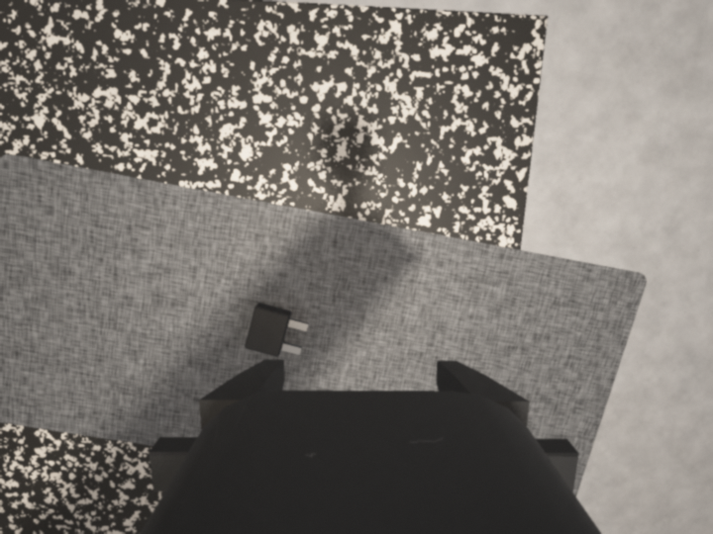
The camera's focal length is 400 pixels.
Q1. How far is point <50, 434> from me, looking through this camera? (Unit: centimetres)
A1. 36.4 cm

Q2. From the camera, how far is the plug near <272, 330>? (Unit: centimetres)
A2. 33.5 cm

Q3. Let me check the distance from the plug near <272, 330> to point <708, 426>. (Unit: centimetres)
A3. 129.2 cm

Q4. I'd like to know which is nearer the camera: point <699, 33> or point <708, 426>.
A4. point <699, 33>

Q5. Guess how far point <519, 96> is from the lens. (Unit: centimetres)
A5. 31.8 cm

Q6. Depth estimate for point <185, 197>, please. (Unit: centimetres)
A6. 32.7 cm

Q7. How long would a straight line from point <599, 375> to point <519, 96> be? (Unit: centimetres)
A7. 25.3 cm

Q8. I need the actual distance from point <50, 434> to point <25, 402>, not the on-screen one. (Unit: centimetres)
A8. 3.6 cm

